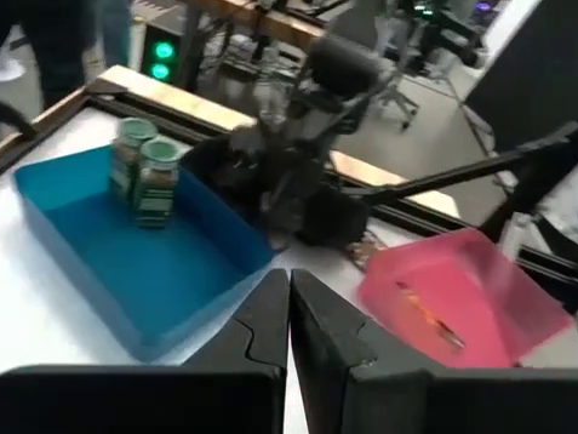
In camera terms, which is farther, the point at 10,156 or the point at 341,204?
the point at 341,204

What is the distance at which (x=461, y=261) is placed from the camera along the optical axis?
2.247 ft

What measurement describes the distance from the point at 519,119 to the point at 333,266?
3.777 metres

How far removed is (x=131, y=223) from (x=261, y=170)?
18.1cm

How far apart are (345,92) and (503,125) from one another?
13.099ft

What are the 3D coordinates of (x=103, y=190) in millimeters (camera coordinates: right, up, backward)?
(-251, 35, -510)

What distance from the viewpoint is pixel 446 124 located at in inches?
159.58

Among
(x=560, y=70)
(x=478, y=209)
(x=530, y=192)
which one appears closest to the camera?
(x=530, y=192)

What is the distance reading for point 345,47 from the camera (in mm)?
389

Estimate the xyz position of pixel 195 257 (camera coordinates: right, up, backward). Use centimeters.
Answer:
(-11.9, -5.2, -49.0)

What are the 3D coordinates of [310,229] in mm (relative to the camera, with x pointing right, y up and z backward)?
(29, -18, -558)

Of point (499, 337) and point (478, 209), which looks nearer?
point (499, 337)

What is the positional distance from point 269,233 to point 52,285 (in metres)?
0.251

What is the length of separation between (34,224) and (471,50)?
1.587m

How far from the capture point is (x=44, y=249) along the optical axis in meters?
0.415

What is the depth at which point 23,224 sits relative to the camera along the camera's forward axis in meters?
0.427

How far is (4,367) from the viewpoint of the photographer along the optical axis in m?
0.318

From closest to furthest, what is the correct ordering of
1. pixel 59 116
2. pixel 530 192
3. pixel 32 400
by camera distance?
pixel 32 400 → pixel 59 116 → pixel 530 192

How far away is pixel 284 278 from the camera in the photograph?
0.096 metres

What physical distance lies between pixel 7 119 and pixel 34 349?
33.9cm

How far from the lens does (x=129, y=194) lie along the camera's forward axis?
0.487 meters

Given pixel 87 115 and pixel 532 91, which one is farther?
pixel 532 91

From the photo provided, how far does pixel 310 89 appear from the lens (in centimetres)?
41.0
